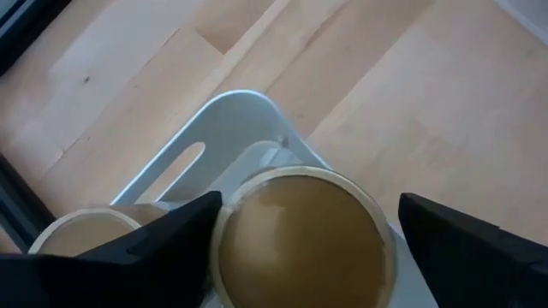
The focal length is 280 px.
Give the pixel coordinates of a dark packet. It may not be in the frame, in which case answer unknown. unknown
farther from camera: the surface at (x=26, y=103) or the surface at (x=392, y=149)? surface at (x=26, y=103)
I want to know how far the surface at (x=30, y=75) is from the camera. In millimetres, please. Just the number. 245
